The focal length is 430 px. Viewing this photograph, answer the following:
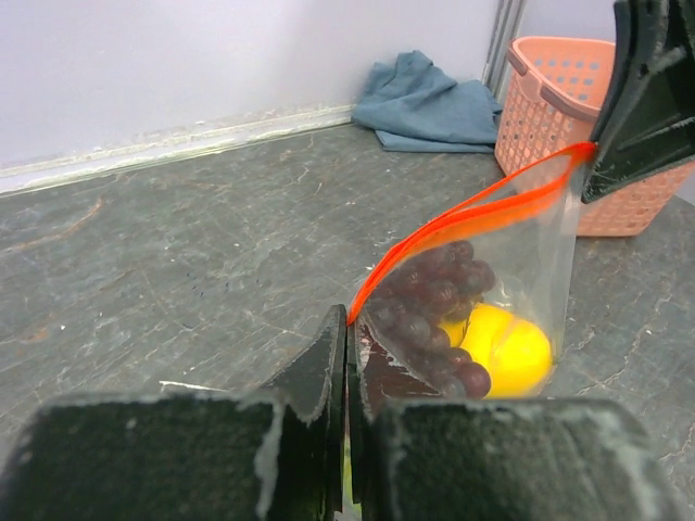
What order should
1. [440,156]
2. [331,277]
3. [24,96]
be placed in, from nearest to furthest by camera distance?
[331,277]
[24,96]
[440,156]

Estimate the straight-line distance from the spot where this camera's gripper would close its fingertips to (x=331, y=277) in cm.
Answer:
32.1

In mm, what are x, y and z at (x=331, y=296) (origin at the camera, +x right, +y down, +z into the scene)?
(-24, 39, 448)

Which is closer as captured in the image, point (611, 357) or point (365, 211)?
point (611, 357)

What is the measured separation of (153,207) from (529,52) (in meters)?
0.575

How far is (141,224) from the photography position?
1.697 ft

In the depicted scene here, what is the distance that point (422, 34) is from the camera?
2.561 ft

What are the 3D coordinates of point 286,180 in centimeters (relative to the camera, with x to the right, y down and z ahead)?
(-9.7, -11.3, 60.7)

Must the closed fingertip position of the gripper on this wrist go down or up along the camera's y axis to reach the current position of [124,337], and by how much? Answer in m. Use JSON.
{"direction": "down", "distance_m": 0.053}

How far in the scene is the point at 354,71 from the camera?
0.752m

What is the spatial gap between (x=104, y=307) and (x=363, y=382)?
41.8 centimetres

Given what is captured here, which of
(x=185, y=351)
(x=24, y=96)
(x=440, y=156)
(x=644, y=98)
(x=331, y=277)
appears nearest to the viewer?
(x=644, y=98)

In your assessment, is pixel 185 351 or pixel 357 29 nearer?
pixel 185 351

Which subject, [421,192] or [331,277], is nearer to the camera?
[331,277]

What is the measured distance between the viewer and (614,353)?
16.36 inches

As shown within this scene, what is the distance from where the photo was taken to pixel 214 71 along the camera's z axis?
62.9cm

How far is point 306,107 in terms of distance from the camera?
74.5cm

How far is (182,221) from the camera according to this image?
52.4 centimetres

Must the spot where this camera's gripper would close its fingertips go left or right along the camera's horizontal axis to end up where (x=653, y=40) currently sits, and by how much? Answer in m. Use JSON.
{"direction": "right", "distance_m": 0.167}

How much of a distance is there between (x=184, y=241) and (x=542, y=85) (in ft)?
1.519

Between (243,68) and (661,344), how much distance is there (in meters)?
0.655

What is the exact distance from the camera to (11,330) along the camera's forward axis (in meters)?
0.391

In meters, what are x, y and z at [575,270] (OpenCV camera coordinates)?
(0.263, 0.013, 0.503)

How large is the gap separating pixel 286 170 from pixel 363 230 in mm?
174

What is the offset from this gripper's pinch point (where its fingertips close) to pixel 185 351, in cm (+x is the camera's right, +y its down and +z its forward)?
(-15.2, 6.4, 23.7)

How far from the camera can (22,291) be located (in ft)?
1.397

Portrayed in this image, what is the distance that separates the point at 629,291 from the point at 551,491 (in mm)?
546
